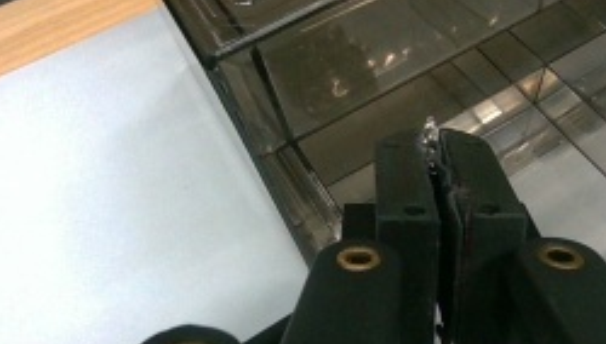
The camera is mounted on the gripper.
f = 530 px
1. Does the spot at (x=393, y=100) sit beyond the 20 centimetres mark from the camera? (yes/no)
No.
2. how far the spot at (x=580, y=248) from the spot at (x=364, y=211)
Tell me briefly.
About 3.7 centimetres, straight-line.
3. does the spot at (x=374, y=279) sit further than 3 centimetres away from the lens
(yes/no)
Yes.
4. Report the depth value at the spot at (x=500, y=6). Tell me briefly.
Maybe 11.9 centimetres.
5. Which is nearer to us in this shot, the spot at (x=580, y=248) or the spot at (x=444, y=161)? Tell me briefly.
the spot at (x=580, y=248)
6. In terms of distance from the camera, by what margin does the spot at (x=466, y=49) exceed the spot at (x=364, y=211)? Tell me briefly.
Something like 3.1 centimetres.
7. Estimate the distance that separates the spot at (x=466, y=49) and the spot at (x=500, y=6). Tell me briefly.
Looks like 1.3 centimetres.
